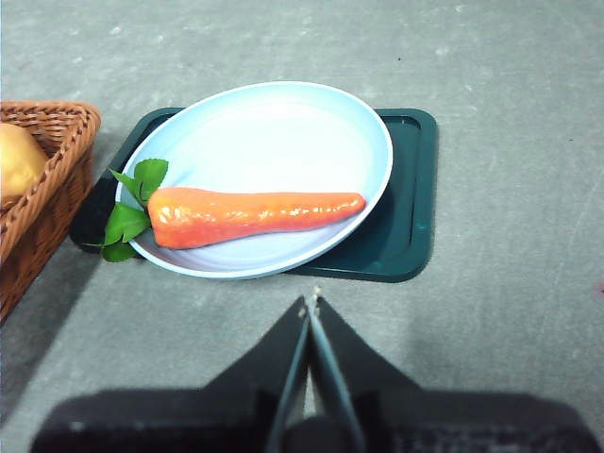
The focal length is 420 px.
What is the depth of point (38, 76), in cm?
51.4
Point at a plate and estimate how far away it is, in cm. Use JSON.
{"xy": [274, 136], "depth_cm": 35.3}
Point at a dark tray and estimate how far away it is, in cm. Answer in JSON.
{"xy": [387, 249], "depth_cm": 27.4}
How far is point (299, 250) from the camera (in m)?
0.271
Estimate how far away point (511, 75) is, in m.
0.375
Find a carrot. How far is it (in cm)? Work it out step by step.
Position in the image: (190, 217)
Edge pixels: (150, 217), (346, 217)
Apparent size = 346 - 150 = 196 px
Actual size: about 12.4 cm
Distance = focal length * actual size / apparent size = 420 * 12.4 / 196 = 26.6 cm
